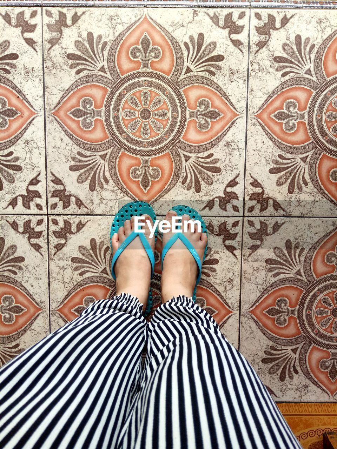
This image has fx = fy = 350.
the turquoise flip flop near (120, 222) width (cm): 9
the turquoise flip flop near (120, 222) estimated length (cm): 23
the cream colored tile near (172, 72) width across (cm): 40
